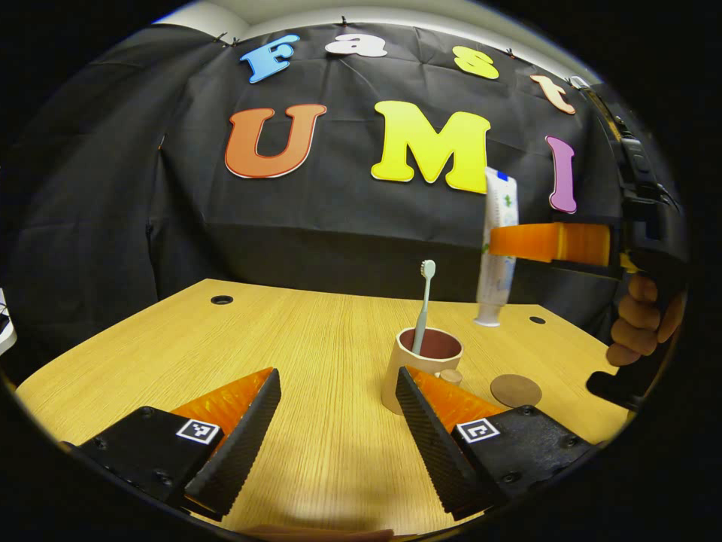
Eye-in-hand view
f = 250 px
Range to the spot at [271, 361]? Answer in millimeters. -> 291
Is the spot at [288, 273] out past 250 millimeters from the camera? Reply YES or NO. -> YES.
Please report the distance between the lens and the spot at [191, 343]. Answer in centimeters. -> 28.5
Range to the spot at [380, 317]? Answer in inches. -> 19.5
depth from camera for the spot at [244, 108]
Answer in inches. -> 20.5
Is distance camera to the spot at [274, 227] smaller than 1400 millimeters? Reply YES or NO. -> YES.
